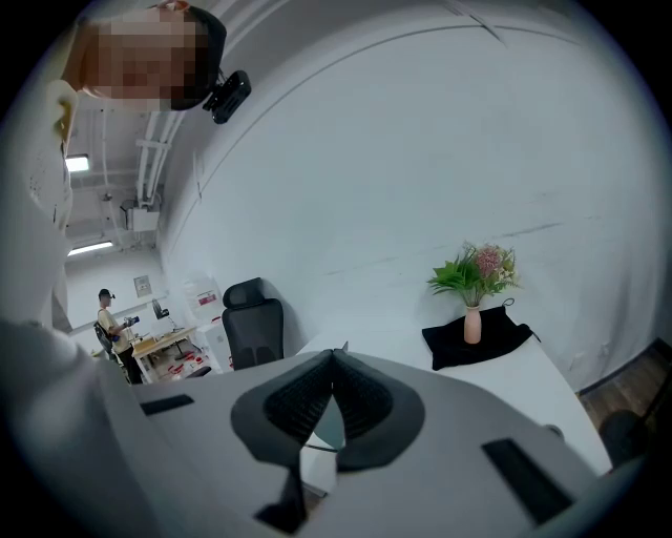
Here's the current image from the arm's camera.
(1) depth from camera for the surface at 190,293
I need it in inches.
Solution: 44.0 inches
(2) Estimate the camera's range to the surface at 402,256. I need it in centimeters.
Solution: 56.9 centimeters
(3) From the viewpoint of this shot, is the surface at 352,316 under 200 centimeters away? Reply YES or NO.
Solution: YES
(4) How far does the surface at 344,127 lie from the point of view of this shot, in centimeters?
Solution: 54.5 centimeters
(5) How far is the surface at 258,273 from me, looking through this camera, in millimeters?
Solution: 952 millimeters
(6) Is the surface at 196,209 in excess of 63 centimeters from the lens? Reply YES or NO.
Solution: YES
